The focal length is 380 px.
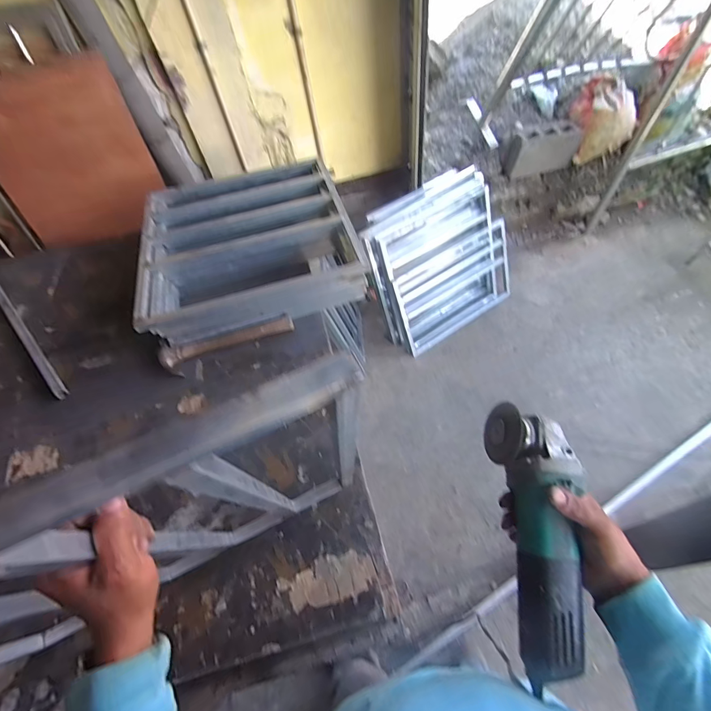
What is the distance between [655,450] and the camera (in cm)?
138.7

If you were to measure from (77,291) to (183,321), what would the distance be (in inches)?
18.55

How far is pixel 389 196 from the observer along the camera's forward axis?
1857 millimetres

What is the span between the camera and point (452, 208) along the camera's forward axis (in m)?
1.660

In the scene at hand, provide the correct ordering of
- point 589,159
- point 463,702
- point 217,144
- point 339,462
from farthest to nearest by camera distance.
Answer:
point 589,159 > point 217,144 > point 339,462 > point 463,702

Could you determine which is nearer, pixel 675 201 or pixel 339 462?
pixel 339 462

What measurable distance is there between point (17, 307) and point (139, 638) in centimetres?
111.6

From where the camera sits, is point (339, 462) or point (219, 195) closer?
point (339, 462)

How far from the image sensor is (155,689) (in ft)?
1.003

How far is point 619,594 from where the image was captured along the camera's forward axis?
376 mm

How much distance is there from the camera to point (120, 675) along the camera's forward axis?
0.288 metres

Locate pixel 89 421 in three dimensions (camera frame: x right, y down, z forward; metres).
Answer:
(-0.592, 0.147, 0.835)

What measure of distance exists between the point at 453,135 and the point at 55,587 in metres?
2.530

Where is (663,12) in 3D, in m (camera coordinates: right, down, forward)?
(1.351, -1.505, 1.645)

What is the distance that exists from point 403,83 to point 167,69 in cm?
84.9

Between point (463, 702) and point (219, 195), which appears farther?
point (219, 195)

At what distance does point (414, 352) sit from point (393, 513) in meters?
0.700

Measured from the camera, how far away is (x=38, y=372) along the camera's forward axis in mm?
904

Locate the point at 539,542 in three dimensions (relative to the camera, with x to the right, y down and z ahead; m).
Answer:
(0.194, 0.196, 0.395)

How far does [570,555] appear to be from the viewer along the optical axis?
1.290ft

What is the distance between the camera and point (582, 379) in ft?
5.273

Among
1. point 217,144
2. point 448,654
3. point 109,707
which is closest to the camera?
point 109,707

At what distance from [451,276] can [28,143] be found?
1.667 m
